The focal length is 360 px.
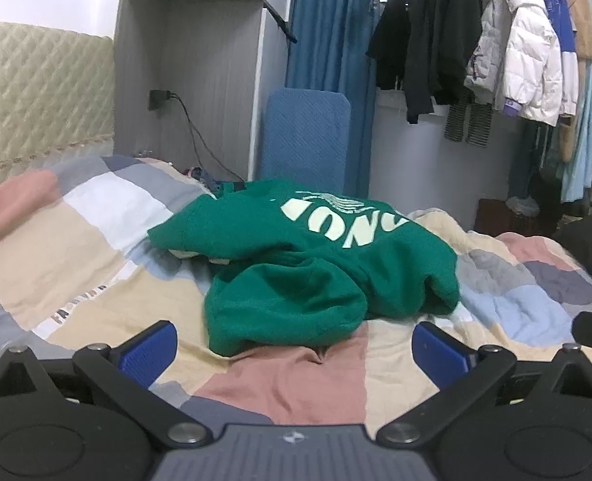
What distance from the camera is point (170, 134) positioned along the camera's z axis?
176.1cm

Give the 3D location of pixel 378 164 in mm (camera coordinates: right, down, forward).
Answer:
(601, -550, 2542)

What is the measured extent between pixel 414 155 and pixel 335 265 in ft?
7.055

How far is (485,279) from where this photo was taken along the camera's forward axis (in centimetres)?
67.9

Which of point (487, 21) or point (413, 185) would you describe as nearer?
point (487, 21)

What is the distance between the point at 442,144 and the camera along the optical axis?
2377 millimetres

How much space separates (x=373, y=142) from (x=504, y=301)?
6.754 feet

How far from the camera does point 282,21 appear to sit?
1.773 meters

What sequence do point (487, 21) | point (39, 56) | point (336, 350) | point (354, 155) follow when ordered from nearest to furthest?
point (336, 350)
point (39, 56)
point (487, 21)
point (354, 155)

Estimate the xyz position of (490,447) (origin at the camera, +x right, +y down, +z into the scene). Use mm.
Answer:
(34, 37, 49)

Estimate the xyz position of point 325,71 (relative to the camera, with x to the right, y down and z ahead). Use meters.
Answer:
(0.202, -1.144, 2.249)

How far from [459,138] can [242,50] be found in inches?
57.14

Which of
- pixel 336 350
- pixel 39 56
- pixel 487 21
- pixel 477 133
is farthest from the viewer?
pixel 477 133

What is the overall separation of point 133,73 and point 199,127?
0.456m

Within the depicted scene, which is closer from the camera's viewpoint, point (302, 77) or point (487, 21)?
point (487, 21)

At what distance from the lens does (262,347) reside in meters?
0.446

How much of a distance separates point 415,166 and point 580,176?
1.239 meters

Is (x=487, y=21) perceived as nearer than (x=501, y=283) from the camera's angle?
No

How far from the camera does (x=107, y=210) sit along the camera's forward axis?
679 mm

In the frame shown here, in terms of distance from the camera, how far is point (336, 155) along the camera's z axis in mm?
1624

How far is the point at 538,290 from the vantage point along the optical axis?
0.611m

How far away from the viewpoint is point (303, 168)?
1674 mm

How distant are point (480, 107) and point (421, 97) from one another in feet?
2.264
